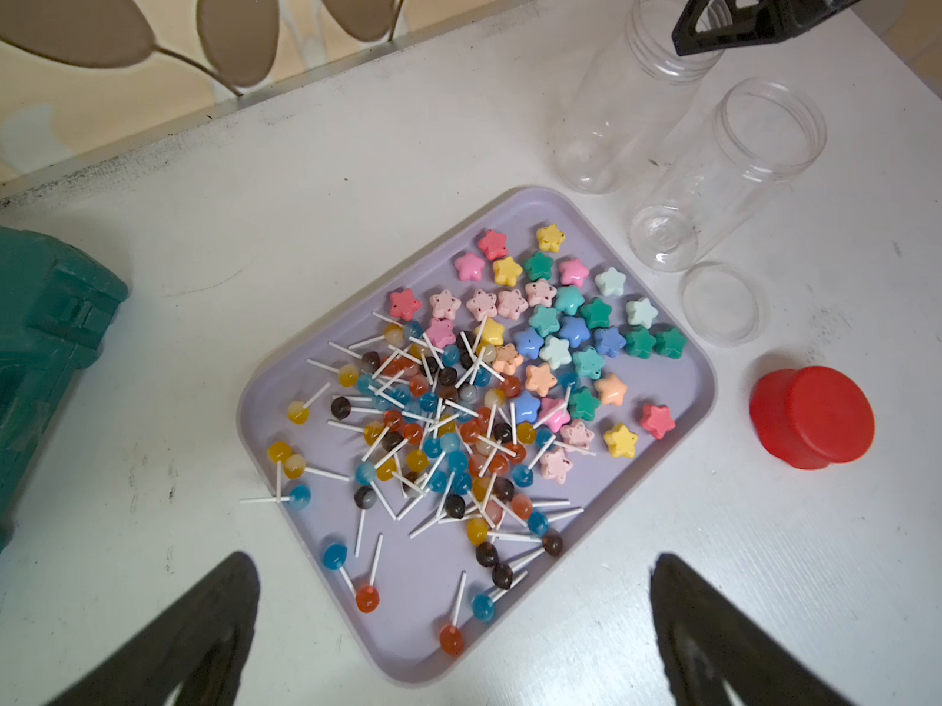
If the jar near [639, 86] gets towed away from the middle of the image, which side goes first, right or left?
right
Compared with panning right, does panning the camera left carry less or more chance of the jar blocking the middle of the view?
less
